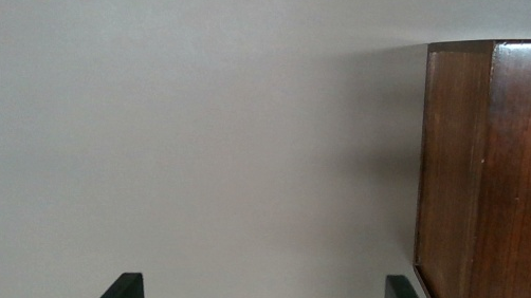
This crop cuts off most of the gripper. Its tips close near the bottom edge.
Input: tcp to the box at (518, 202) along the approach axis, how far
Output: The approach-axis offset between the TCP and the box at (518, 202) is 9.2 in.
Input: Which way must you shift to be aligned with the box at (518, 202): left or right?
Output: Relative to my fingers, the box at (518, 202) is on my right.
